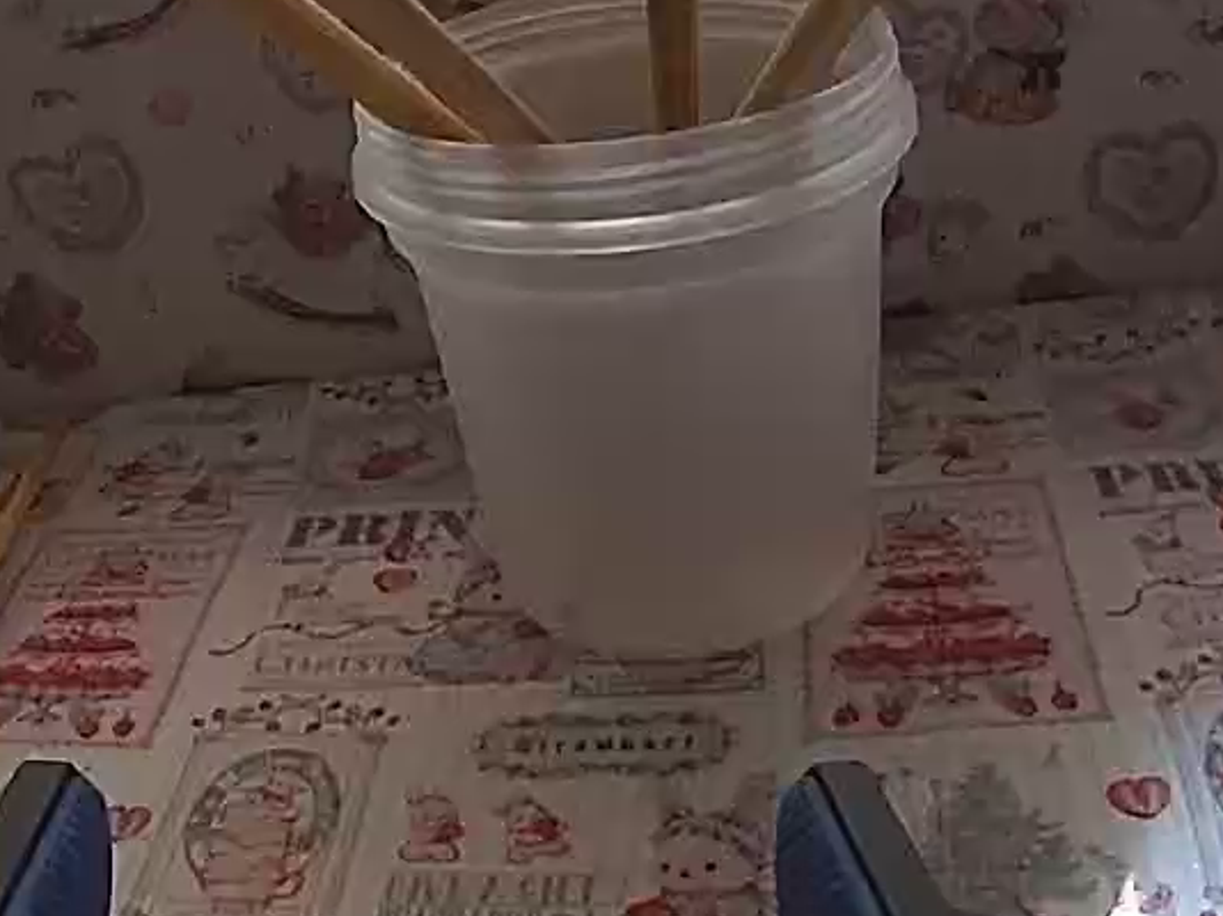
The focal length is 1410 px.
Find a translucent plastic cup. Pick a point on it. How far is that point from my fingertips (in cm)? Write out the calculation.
Where the fingertips would meet: at (459, 814), depth ≈ 12.9 cm
Translucent plastic cup: at (656, 312), depth ≈ 21.3 cm
Forward = object depth - fingertip depth = 21.3 - 12.9 = 8.4 cm
Right of the fingertips ≈ 3.1 cm
Down from the fingertips ≈ -5.4 cm
Straight-line distance = √(forward² + right² + down²) = √(8.4² + 3.1² + (-5.4)²) = 10.5 cm
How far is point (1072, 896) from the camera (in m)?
0.190
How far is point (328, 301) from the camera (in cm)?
35.3
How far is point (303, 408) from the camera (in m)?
0.356
